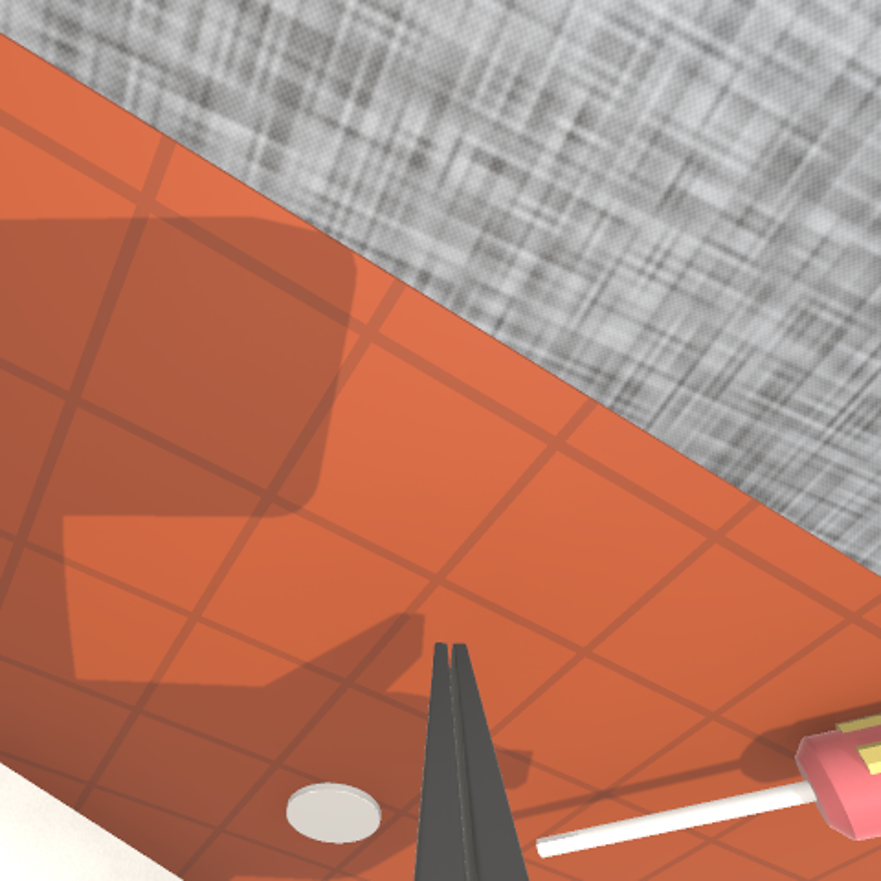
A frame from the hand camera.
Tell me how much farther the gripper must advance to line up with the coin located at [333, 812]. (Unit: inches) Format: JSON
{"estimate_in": 0.5}
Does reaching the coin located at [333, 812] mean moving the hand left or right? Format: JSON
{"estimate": "left"}
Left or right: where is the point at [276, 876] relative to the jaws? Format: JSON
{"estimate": "left"}
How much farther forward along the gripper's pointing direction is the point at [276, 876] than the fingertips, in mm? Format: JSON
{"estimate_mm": 15}
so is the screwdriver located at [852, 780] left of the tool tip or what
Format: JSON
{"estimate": false}
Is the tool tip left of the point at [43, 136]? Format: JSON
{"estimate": false}
